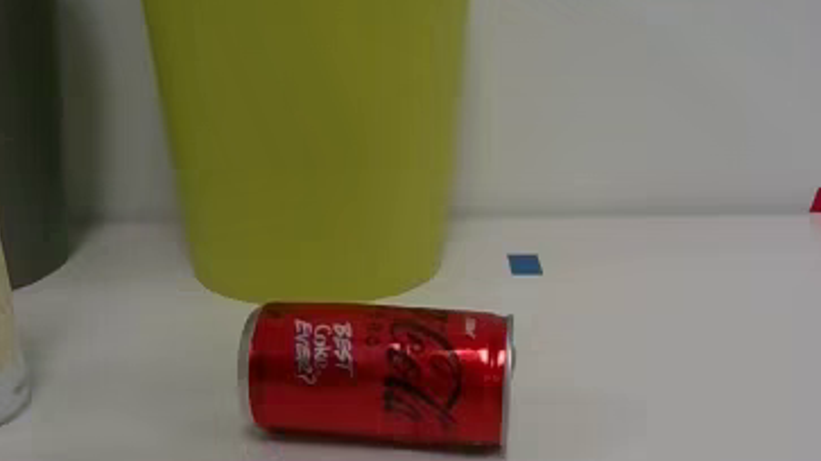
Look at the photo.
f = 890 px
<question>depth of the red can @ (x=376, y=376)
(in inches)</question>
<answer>13.2</answer>
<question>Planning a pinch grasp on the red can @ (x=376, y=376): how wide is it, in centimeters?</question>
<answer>5.6</answer>
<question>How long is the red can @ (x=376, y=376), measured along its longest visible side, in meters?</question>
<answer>0.100</answer>
